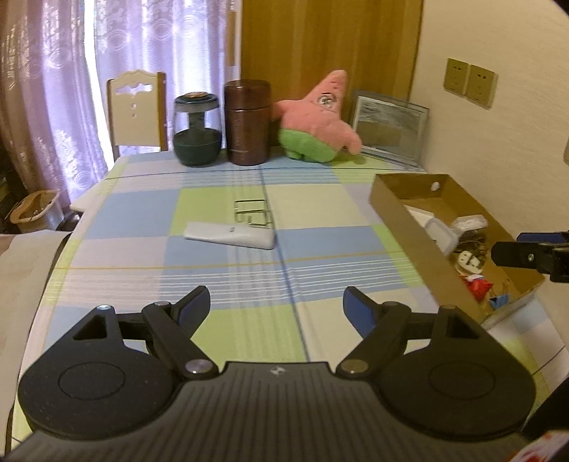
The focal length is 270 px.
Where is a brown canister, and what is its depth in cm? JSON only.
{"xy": [248, 123], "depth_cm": 55.9}
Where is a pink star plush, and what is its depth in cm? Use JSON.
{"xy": [317, 119], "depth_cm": 56.0}
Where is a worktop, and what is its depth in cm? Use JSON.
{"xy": [221, 320], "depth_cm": 30.5}
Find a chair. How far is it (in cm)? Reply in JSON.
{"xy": [137, 110], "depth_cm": 106.6}
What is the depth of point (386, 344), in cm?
6.9
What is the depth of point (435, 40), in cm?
49.2
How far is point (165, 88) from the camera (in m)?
1.02
